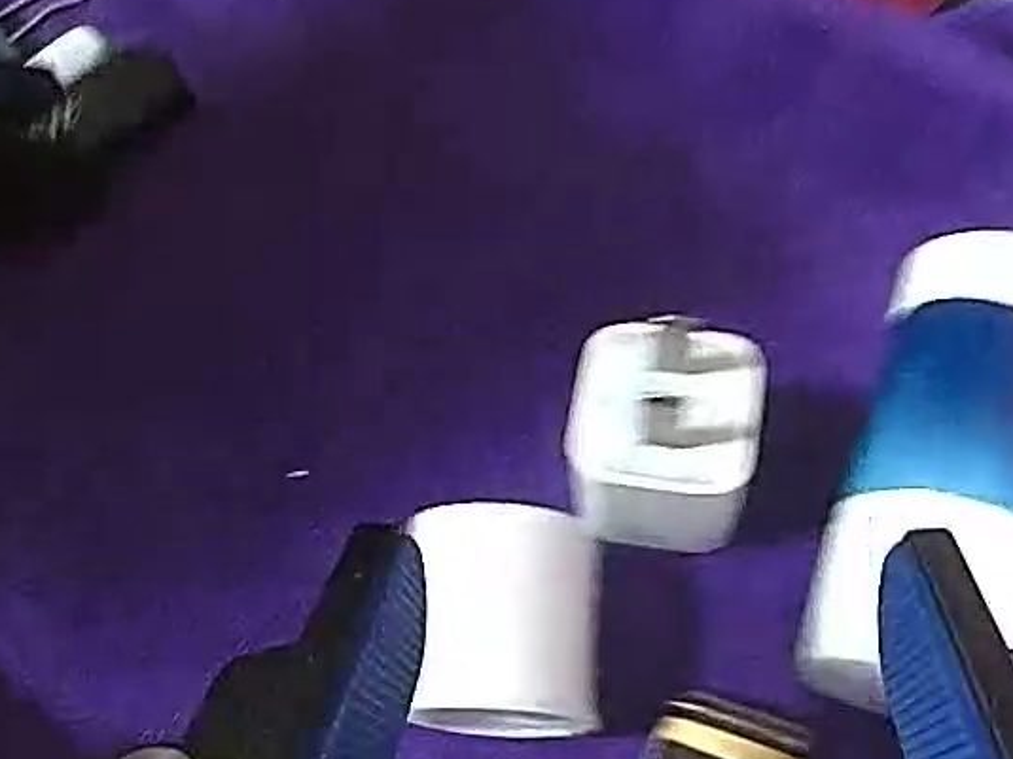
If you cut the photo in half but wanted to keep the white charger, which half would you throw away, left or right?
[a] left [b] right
a
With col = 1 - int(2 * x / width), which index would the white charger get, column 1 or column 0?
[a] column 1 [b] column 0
b
